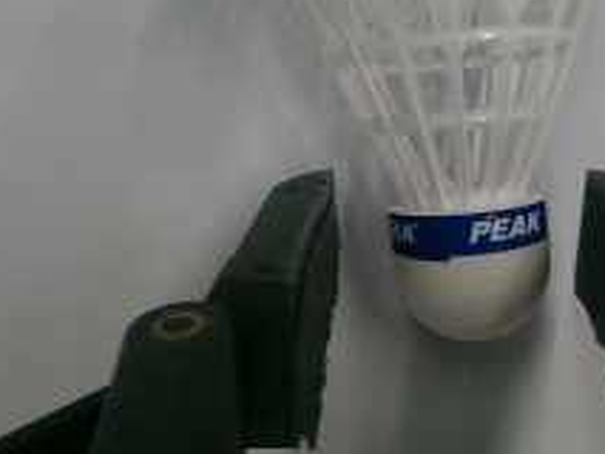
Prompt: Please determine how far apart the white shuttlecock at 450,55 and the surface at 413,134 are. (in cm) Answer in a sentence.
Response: The vector from the white shuttlecock at 450,55 to the surface at 413,134 has a length of 1.3 cm.

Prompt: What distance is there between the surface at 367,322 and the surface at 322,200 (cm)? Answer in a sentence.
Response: The actual distance between the surface at 367,322 and the surface at 322,200 is close to 3.3 cm.

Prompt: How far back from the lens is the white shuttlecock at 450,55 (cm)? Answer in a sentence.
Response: The white shuttlecock at 450,55 lies at roughly 7.7 cm from the camera.

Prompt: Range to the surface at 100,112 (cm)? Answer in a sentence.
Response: The camera sees the surface at 100,112 at a depth of 11.7 cm.

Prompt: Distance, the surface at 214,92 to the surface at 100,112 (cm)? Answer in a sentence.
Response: The vector from the surface at 214,92 to the surface at 100,112 has a length of 2.0 cm.

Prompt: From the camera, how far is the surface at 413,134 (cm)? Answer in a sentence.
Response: From where the picture was taken, the surface at 413,134 is about 8.5 cm away.

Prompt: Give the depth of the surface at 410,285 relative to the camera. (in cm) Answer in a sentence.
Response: From where the picture was taken, the surface at 410,285 is about 9.4 cm away.

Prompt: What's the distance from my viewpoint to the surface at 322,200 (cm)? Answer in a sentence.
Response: Measured from the camera, the surface at 322,200 is 8.7 cm away.

